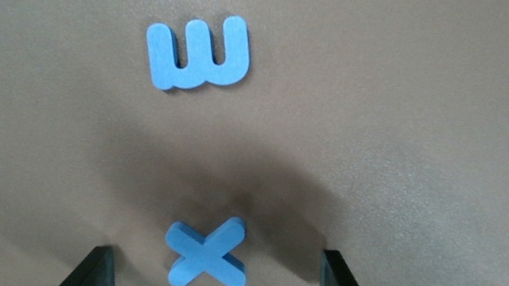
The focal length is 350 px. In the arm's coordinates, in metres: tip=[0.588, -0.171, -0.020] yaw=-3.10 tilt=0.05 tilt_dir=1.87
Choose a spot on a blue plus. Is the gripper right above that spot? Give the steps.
Blue plus: at (204, 255)
Spot straight below the gripper: (217, 265)
Gap right in the image ≈ -0.003 m
Gap up in the image ≈ 0.016 m
Image right, in the arm's axes = (cos(yaw), sin(yaw)) = (cos(-3.10), sin(-3.10)) = (-0.999, -0.042)
Image up, in the arm's axes = (-sin(yaw), cos(yaw)) = (0.042, -0.999)
Move = gap right * image right + gap up * image up = -0.003 * (-0.999, -0.042) + 0.016 * (0.042, -0.999) = (0.004, -0.016) m
Target = tip + move = (0.588, -0.171) + (0.004, -0.016) = (0.592, -0.187) m
Distance to move = sqrt(0.004^2 + (-0.016)^2) = 0.016 m
Lined up (within 0.02 m)? 0.016 < 0.02, so yes
